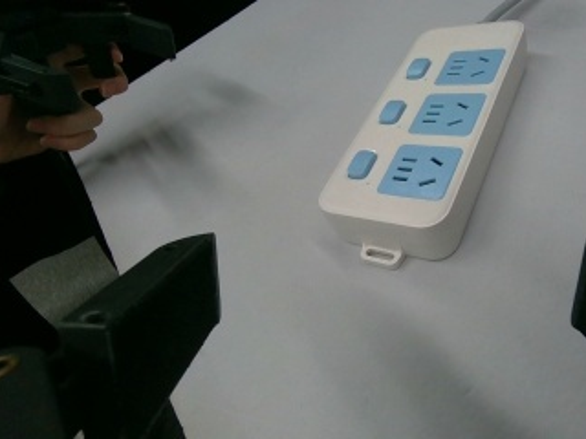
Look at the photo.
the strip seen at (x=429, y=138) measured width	7 cm.
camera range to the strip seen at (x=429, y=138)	20 cm.
